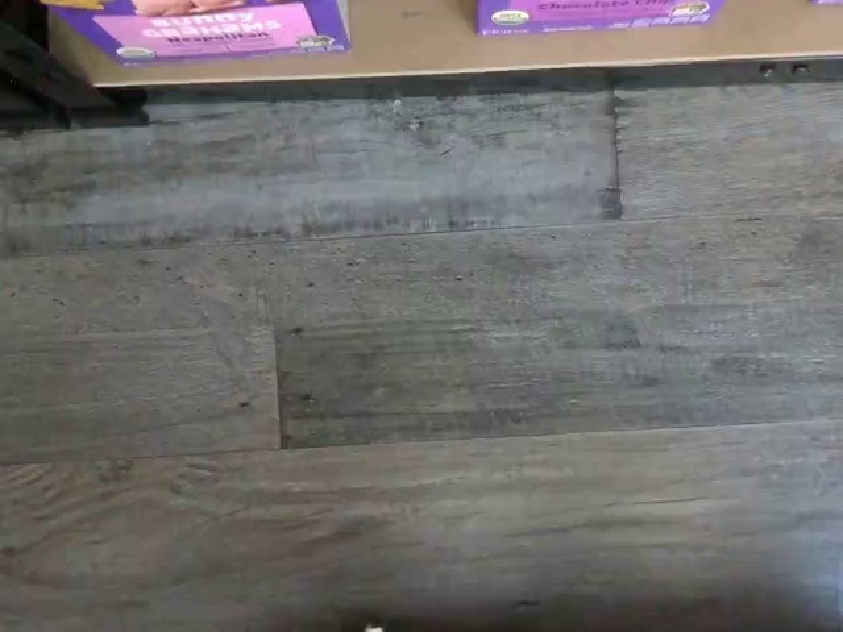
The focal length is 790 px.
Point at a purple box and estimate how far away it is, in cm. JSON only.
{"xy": [138, 32], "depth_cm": 42.0}
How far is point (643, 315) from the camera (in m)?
0.537
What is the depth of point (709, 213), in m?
0.539
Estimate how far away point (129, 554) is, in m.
0.542
